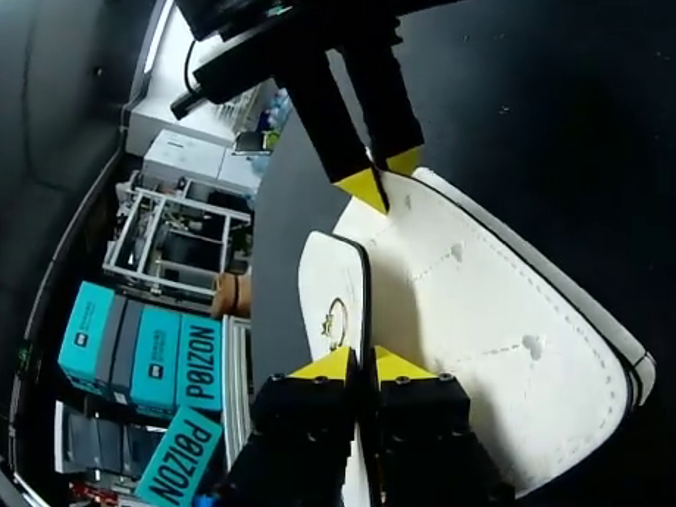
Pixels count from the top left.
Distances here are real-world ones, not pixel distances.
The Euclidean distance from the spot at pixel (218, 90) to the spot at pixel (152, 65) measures 6047 mm.
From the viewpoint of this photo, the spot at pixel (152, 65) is 4026 mm away.
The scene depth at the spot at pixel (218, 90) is 102 mm.
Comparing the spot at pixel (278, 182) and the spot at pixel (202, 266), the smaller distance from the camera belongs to the spot at pixel (278, 182).
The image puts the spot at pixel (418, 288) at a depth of 125 mm.
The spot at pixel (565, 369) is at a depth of 60 mm.
